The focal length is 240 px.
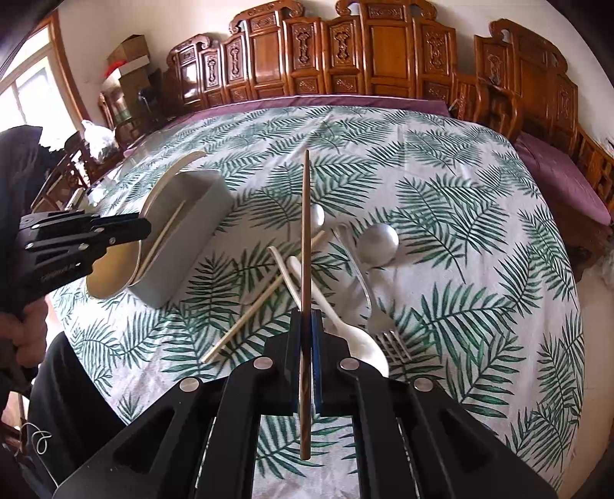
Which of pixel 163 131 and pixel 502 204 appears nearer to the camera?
pixel 502 204

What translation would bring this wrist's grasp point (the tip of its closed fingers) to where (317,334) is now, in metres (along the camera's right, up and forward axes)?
(0.004, 0.004, -0.030)

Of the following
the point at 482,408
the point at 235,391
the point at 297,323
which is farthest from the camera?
the point at 482,408

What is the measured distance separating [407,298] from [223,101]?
170.0 centimetres

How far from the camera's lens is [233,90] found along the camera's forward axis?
1.222 metres

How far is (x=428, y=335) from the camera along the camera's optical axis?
7.30 inches

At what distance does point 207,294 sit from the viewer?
0.817ft

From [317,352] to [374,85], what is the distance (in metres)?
1.301

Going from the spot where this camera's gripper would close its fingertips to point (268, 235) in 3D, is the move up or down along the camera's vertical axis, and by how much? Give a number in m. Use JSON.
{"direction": "up", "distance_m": 0.066}

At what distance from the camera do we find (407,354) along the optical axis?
0.587 feet

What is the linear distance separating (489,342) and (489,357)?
0.014 meters

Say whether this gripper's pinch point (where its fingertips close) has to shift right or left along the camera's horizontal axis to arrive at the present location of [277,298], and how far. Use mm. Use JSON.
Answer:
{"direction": "left", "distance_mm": 30}

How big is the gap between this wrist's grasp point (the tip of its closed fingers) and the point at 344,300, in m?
0.099

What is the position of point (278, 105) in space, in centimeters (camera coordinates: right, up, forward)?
(-13.9, 77.2, 100.7)

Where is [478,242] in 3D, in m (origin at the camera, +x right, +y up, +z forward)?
(0.212, 0.020, 0.233)

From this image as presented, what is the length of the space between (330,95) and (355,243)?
3.925ft

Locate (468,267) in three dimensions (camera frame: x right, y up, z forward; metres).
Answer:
(0.181, -0.009, 0.218)

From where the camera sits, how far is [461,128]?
427mm

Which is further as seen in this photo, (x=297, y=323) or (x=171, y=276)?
(x=171, y=276)

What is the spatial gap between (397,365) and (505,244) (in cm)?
21.6

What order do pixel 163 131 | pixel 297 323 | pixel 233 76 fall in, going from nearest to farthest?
pixel 297 323
pixel 163 131
pixel 233 76

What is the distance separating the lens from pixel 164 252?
9.11 inches

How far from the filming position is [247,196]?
0.348 m

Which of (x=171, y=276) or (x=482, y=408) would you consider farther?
(x=171, y=276)

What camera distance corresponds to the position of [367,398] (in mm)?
63

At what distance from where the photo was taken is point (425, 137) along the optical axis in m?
0.402
